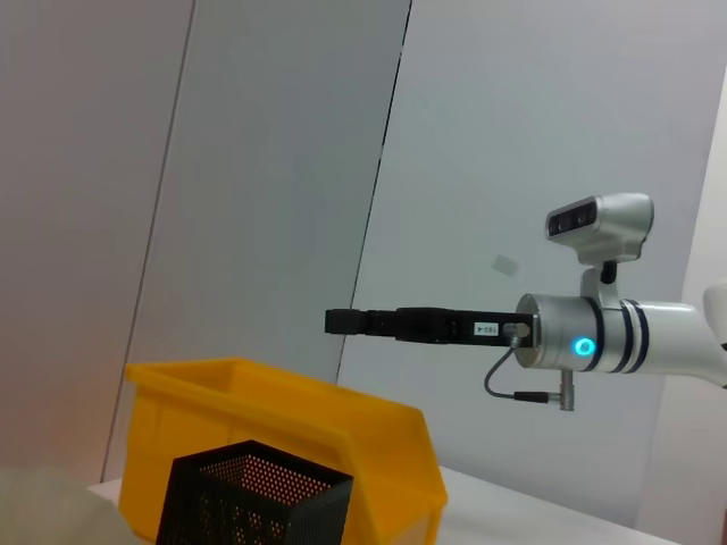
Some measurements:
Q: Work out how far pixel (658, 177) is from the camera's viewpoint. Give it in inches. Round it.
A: 33 inches
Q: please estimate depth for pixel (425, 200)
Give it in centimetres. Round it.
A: 95 centimetres
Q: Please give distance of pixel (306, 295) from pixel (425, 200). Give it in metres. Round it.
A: 0.23 metres
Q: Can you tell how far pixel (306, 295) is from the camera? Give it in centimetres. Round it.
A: 85 centimetres
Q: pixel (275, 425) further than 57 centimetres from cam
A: no
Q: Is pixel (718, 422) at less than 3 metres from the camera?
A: yes
